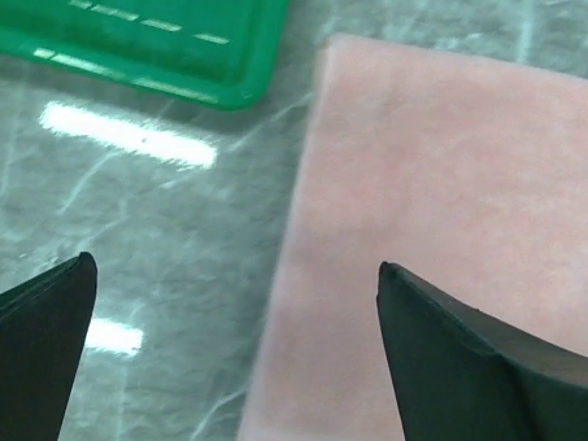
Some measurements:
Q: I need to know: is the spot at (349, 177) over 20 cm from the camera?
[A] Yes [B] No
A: A
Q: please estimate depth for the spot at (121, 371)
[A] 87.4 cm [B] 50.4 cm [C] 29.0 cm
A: C
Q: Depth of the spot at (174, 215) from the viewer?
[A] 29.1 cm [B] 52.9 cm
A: A
